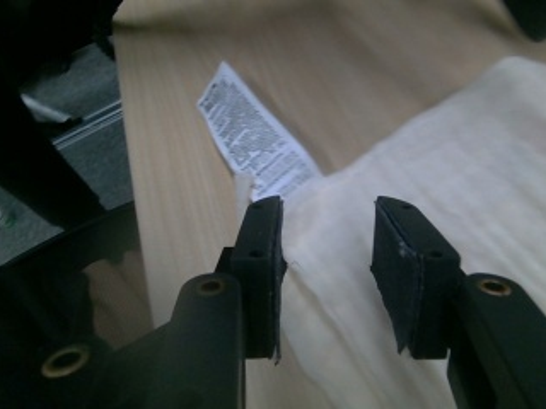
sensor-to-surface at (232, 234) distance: 15.9 cm
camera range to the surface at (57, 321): 24.8 cm
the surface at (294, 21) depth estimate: 21.3 cm
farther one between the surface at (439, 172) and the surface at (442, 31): The surface at (442, 31)
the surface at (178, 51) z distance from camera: 23.3 cm
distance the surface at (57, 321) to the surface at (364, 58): 24.7 cm
